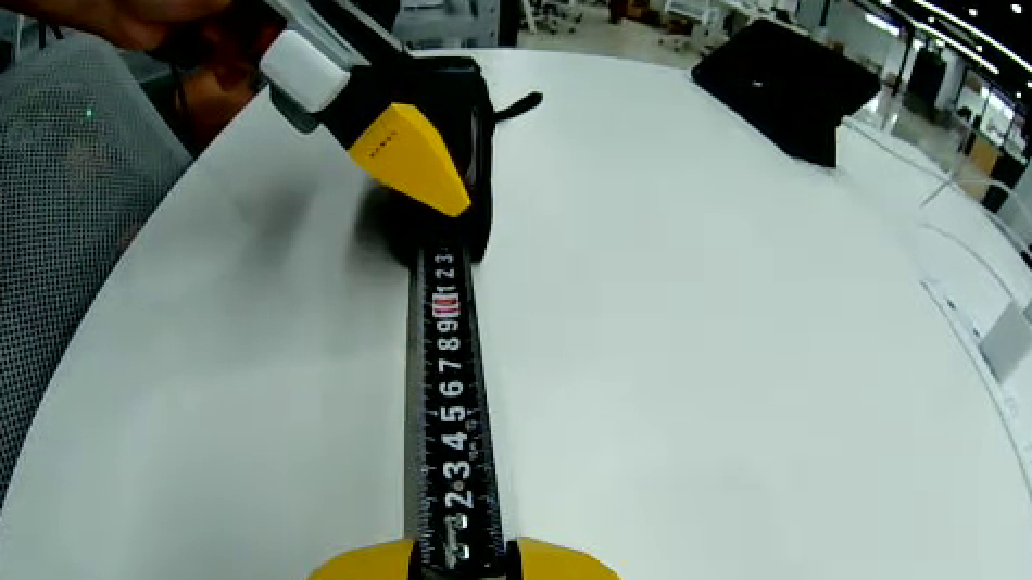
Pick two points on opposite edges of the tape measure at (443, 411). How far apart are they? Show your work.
True size ≈ 2.4 cm
Opposite edges: (409, 416), (484, 407)
Size in the image = √((484 − 409)² + (416 − 407)²) = 76 px
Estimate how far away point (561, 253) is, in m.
0.231
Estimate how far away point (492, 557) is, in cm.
10.8
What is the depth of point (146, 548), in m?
0.118
